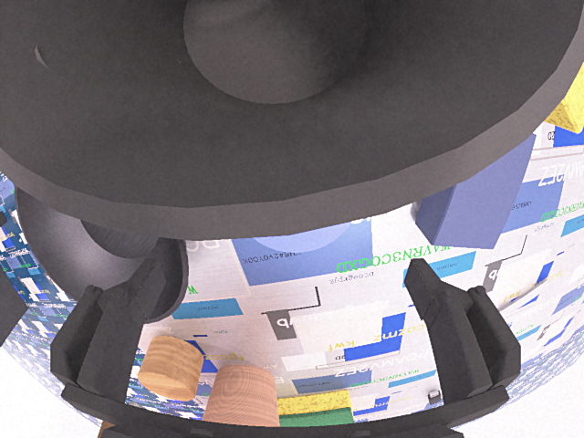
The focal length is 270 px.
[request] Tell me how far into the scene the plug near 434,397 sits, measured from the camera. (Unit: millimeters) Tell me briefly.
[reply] 271 millimeters, roughly.
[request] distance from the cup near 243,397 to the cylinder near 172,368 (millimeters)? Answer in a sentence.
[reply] It comes to 63 millimeters.
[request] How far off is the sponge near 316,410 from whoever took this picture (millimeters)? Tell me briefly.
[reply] 233 millimeters, roughly.
